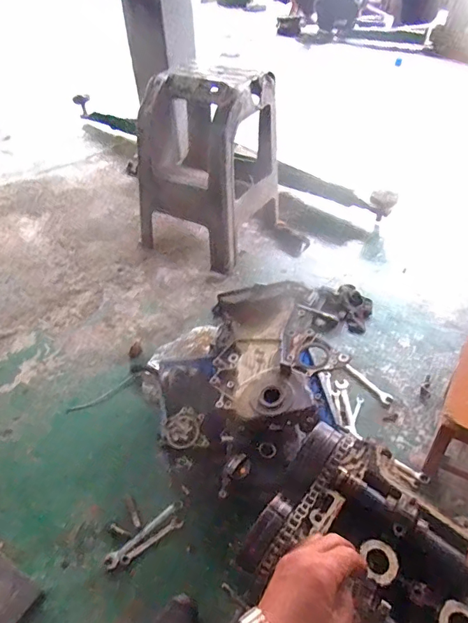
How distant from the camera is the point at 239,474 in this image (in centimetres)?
94.3

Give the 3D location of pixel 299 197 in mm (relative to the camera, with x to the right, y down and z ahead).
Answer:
(283, -489, 1899)

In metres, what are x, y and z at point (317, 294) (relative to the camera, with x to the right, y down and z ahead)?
(0.283, -0.057, 1.495)

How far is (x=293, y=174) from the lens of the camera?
1869 millimetres

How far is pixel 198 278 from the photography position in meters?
1.607

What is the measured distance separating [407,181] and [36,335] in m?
1.477

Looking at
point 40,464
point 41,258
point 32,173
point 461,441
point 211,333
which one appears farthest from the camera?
point 32,173

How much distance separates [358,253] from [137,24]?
1.250m

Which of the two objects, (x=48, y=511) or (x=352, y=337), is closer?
(x=48, y=511)

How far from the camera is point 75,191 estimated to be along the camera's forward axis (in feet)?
7.026

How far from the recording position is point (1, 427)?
1.213 metres

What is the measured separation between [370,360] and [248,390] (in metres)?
0.497

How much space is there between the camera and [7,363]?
4.481 ft

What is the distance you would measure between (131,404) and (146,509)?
12.06 inches

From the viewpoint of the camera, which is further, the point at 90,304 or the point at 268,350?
the point at 90,304

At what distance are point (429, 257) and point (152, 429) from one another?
1.211 m

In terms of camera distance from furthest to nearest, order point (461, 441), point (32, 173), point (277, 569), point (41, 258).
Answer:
point (32, 173) → point (41, 258) → point (461, 441) → point (277, 569)

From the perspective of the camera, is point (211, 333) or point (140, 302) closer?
point (211, 333)

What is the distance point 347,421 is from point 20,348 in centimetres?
102.2

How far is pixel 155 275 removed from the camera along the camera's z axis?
64.20 inches

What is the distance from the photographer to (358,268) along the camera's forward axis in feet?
5.433

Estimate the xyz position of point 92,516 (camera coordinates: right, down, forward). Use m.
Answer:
(-0.328, 0.477, 1.027)

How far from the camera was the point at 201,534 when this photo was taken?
0.924 m
